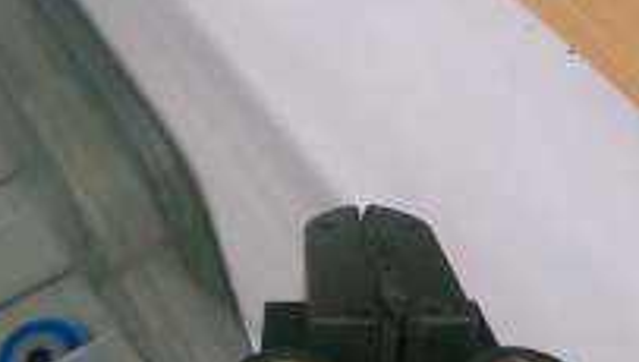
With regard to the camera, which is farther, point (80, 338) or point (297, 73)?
point (297, 73)

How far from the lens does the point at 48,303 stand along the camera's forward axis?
0.735 feet

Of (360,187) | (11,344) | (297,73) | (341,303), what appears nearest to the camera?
(341,303)

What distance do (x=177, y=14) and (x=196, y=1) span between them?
0.011m

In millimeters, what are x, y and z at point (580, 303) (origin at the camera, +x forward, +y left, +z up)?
(233, -89, -42)

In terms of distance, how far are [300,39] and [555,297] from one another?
0.146 metres

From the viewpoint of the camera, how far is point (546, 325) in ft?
0.748

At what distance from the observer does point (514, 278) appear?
237 mm

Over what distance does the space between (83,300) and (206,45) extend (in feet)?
0.396

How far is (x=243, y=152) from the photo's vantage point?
0.260 m

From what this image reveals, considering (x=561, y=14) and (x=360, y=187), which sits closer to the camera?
(x=360, y=187)

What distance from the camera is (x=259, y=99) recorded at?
10.84 inches

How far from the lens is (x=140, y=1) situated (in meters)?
0.303

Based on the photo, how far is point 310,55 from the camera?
28.9 cm

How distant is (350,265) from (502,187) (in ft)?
0.582

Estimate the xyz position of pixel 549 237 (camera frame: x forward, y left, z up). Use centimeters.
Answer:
(24.6, -8.2, -2.1)

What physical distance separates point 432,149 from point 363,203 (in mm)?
37

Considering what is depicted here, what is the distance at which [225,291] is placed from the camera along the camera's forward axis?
0.752ft

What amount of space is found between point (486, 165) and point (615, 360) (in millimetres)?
83

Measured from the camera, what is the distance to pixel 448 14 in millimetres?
304

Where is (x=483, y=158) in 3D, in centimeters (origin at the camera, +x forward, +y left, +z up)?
(26.4, -6.2, 0.8)

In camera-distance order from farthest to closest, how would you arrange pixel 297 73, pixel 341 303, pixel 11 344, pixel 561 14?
pixel 561 14 → pixel 297 73 → pixel 11 344 → pixel 341 303
